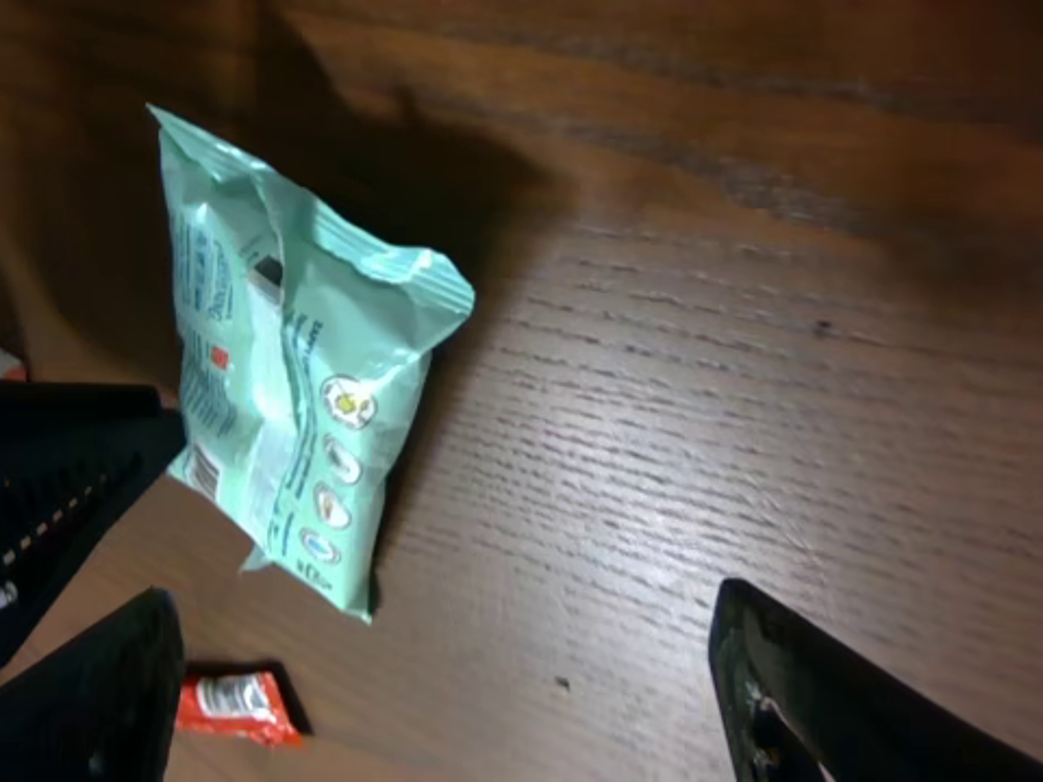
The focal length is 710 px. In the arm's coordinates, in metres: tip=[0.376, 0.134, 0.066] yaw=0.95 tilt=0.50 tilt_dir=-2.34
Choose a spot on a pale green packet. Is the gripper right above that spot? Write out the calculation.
Pale green packet: at (318, 311)
Spot straight below the gripper: (603, 436)
Gap right in the picture ≈ -0.052 m
Gap up in the picture ≈ 0.029 m
Picture right, in the arm's axes = (cos(yaw), sin(yaw)) = (cos(0.95), sin(0.95)) = (0.582, 0.813)
Picture up, in the arm's axes = (-sin(yaw), cos(yaw)) = (-0.813, 0.582)
Move = gap right * picture right + gap up * picture up = -0.052 * (0.582, 0.813) + 0.029 * (-0.813, 0.582) = (-0.054, -0.025) m
New position = tip + move = (0.376, 0.134) + (-0.054, -0.025) = (0.322, 0.109) m
Length of the move = sqrt((-0.054)^2 + (-0.025)^2) = 0.060 m
Lined up (within 0.02 m)? 0.060 >= 0.02, so no
